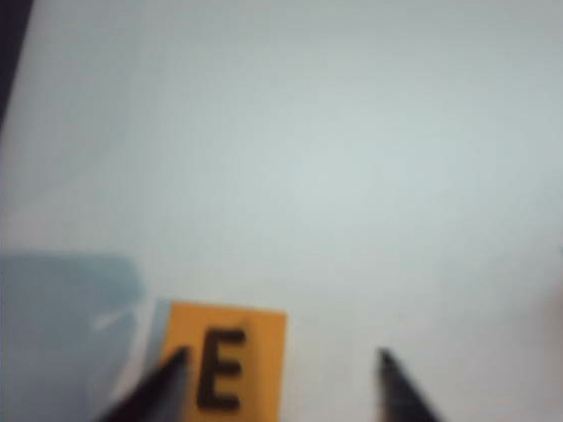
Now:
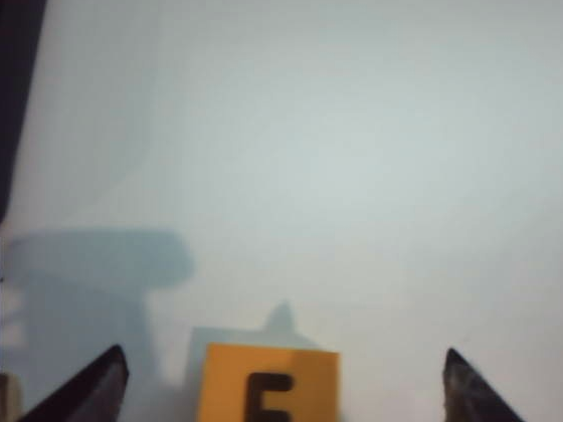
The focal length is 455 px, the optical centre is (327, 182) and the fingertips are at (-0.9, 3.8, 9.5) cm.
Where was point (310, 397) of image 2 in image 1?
[259, 352]
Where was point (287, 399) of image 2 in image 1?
[239, 352]
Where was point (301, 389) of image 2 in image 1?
[251, 345]
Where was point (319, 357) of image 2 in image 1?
[269, 318]
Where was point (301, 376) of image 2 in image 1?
[252, 333]
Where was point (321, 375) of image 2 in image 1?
[270, 333]
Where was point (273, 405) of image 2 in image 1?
[226, 357]
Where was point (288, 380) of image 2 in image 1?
[240, 336]
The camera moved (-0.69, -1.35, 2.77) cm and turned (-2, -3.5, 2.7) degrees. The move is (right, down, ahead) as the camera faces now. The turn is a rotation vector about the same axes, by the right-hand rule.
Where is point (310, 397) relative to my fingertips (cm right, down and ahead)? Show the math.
In image 1: (259, 352)
Lens distortion: small
With the camera's turn undone = (259, 352) rotated by (2, 3.5, -2.7) degrees = (295, 335)
Disparity in y = 335 − 397 = -62 px
Pixels from centre = 335 − 182 = 153 px
Depth = (focal length × move down − pixels from centre × move ahead) / disparity = (455 × (-1.35) − 153 × 2.77) / (-62) = (-614.25 − 423.81) / (-62) = -1038.06 / (-62) = 16.7 cm
Right of the camera = (x − centre x) × depth / focal length = (310 − 327) × 16.7 / 455 = -0.6 cm
Down from the camera = (y − centre y) × depth / focal length = (397 − 182) × 16.7 / 455 = 7.9 cm
From the fingertips = (right, down, depth) − fingertips = (-0.6, 7.9, 16.7) − (-0.9, 3.8, 9.5) = (0.3, 4.1, 7.2) cm
Would closing now pinch that exact spot? no
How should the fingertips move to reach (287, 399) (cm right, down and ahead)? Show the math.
In image 1: (239, 352)
Lens distortion: small
With the camera's turn undone = (239, 352) rotated by (2, 3.5, -2.7) degrees = (276, 336)
Disparity in y = 336 − 399 = -63 px
Pixels from centre = 336 − 182 = 154 px
Depth = (focal length × move down − pixels from centre × move ahead) / disparity = (455 × (-1.35) − 154 × 2.77) / (-63) = (-614.25 − 426.58) / (-63) = -1040.83 / (-63) = 16.5 cm
Right of the camera = (x − centre x) × depth / focal length = (287 − 327) × 16.5 / 455 = -1.5 cm
Down from the camera = (y − centre y) × depth / focal length = (399 − 182) × 16.5 / 455 = 7.9 cm
From the fingertips = (right, down, depth) − fingertips = (-1.5, 7.9, 16.5) − (-0.9, 3.8, 9.5) = (-0.6, 4.1, 7.0) cm
Would closing now pinch that exact spot? no
